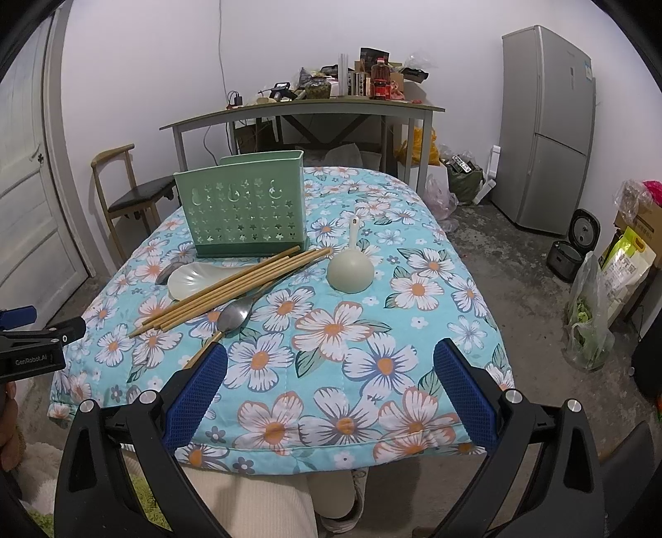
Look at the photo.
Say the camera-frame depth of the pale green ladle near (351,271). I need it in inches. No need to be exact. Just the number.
12

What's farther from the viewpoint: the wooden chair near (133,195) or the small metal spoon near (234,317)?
wooden chair

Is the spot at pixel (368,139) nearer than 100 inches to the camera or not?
Yep

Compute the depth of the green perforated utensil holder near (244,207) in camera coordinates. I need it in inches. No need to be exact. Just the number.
13

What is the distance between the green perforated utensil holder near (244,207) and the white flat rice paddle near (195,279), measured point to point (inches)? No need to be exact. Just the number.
5

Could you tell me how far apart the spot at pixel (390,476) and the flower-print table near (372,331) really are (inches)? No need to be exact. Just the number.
22

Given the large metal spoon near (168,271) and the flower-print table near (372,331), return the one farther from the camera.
large metal spoon

